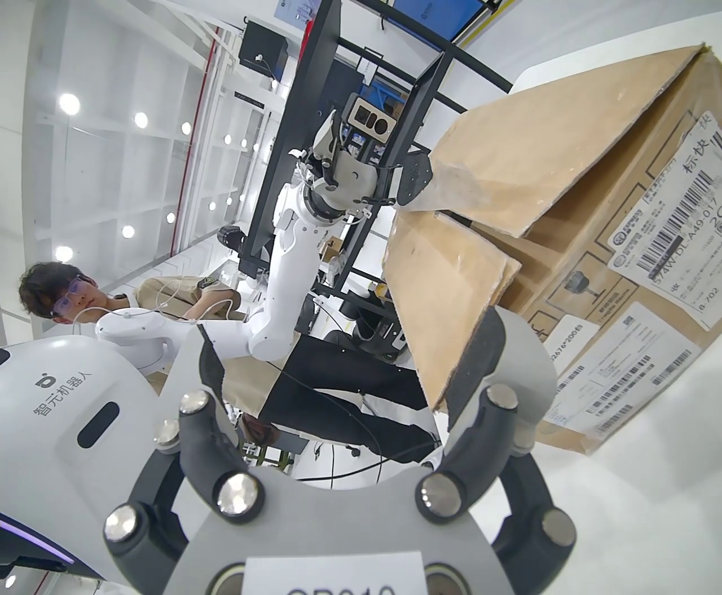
hey which is further back, the spot at [616, 510] or the spot at [176, 430]
Answer: The spot at [616, 510]
Tell me how far into the scene the spot at [583, 209] sits, measured from the camera. No need to be exact.
Answer: Roughly 14 cm
What's the z-distance of the spot at [612, 537] from the camera? No need to be exact.
Answer: Roughly 18 cm
Could you estimate how far the spot at [448, 460] is from the camera? No need to be exact.
Answer: Roughly 6 cm
